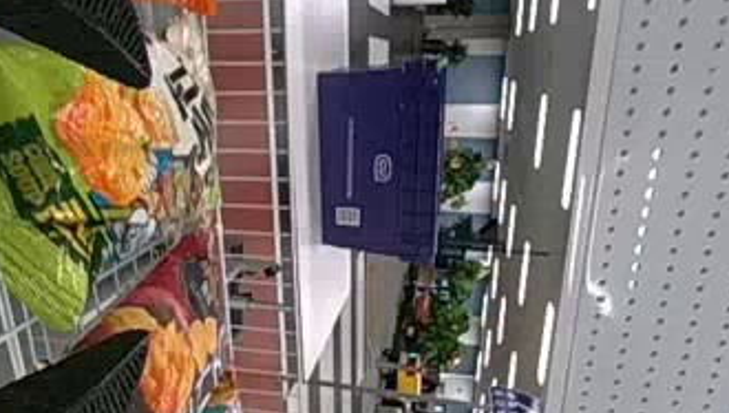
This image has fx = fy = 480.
### Farther one, pixel 195,255 or pixel 186,133?
pixel 195,255

### If you stretched a string from pixel 621,23 straight to pixel 721,319, how long would it be (millimetres)?
259 millimetres

### I'd like to know which is nearer the camera: pixel 197,69 or pixel 334,219.
pixel 197,69

### Say the depth of pixel 628,292. Give it in millimetres.
417 millimetres

### Let me know the depth of pixel 721,319. Give it in millimetres.
412 millimetres

### Less than 600 millimetres between the lens and pixel 621,23? Yes or no?
yes

### So how far is pixel 628,292 from pixel 334,219 (millimetres)?
1006 millimetres

